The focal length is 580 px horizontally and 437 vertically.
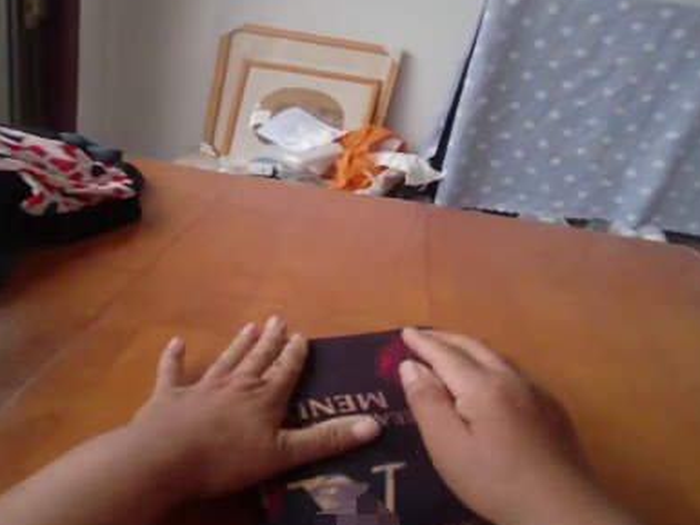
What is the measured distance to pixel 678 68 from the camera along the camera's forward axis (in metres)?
1.231

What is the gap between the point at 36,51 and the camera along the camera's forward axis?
126.7cm

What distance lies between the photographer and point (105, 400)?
44.4cm

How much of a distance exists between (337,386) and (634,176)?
4.218 feet

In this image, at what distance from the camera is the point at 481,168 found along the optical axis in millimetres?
1394

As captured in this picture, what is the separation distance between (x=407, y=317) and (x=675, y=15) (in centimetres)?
118.1

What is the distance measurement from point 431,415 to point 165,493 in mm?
145

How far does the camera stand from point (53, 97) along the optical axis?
54.62 inches

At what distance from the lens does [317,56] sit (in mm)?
1469

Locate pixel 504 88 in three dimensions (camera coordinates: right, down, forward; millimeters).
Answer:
(366, -545, 1270)

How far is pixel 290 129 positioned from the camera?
1523 millimetres

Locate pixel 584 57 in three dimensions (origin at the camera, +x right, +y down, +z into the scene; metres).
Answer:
(0.543, -0.628, 1.216)

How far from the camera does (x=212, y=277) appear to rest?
61.2cm

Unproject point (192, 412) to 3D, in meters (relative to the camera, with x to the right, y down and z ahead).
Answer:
(-0.091, 0.111, 0.377)

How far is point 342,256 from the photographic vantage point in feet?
2.302
